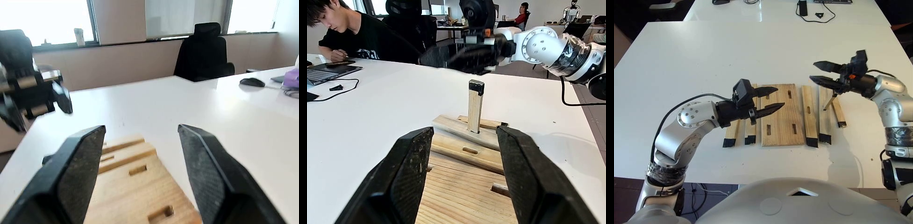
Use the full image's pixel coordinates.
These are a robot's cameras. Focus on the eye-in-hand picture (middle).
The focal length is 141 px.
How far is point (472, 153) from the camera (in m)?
0.267
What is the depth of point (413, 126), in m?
0.361
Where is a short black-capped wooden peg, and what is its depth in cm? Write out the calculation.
Pixel: (475, 107)
Opposite edges: (475, 132), (476, 80)
Size in pixels = √((476 − 475)² + (132 − 80)²) = 52 px
Physical size ≈ 10.9 cm
Distance from the camera = focal length × physical size ÷ size in pixels = 141 × 10.9 ÷ 52 = 29.6 cm
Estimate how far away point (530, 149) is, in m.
0.065
